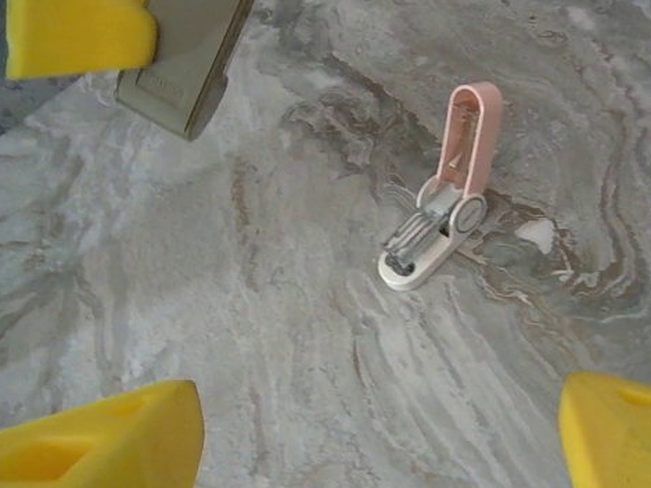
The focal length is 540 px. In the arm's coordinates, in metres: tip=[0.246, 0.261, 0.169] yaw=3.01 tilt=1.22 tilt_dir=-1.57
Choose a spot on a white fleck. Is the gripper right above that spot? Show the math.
White fleck: pixel (536, 232)
Where the gripper would land: below the picture
Gap right in the picture ≈ 0.037 m
Gap up in the picture ≈ 0.140 m
Picture right, in the arm's axes = (cos(yaw), sin(yaw)) = (cos(3.01), sin(3.01)) = (-0.991, 0.131)
Picture up, in the arm's axes = (-sin(yaw), cos(yaw)) = (-0.131, -0.991)
Move = gap right × picture right + gap up × picture up = 0.037 × (-0.991, 0.131) + 0.140 × (-0.131, -0.991) = (-0.055, -0.134) m
New position = tip + move = (0.246, 0.261) + (-0.055, -0.134) = (0.191, 0.127) m
Length of the move = √((-0.055)² + (-0.134)²) = 0.145 m
Lined up (within 0.02 m)? 0.145 ≥ 0.02, so no
